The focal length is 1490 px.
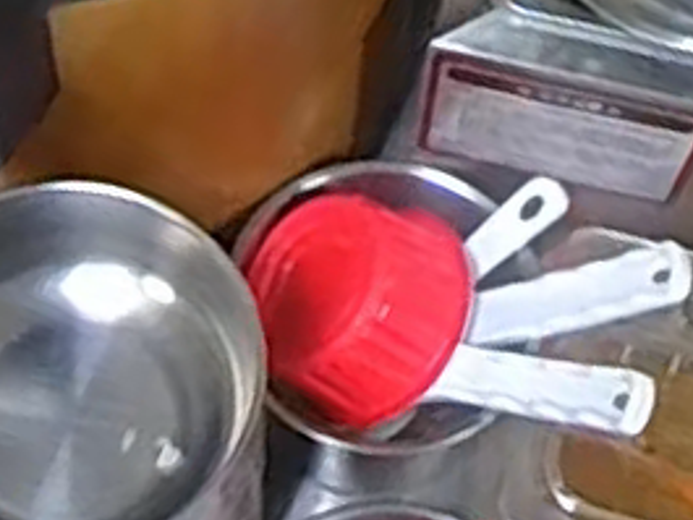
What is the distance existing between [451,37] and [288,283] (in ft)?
0.502

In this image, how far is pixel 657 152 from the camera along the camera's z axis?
0.714 metres

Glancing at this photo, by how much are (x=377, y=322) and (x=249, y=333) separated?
0.372 feet

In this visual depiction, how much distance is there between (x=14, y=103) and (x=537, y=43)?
243mm

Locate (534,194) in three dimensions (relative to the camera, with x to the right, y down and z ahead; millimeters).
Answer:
(92, -32, 744)

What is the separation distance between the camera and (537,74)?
685 millimetres

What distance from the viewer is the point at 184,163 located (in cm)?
72.1

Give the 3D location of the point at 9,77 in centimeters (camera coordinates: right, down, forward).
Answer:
(-12.5, -6.8, 55.1)

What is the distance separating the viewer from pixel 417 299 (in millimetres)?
716

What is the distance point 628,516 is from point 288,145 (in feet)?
0.811

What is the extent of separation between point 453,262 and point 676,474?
5.82 inches

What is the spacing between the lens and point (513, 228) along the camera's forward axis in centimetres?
74.7

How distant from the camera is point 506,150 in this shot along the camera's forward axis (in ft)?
2.432

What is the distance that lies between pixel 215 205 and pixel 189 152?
3.8 centimetres

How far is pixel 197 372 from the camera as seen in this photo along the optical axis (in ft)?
2.034

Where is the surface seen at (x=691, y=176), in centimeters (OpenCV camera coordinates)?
(17.2, -4.1, 75.7)

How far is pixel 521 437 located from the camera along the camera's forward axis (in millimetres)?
732

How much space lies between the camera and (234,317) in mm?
606
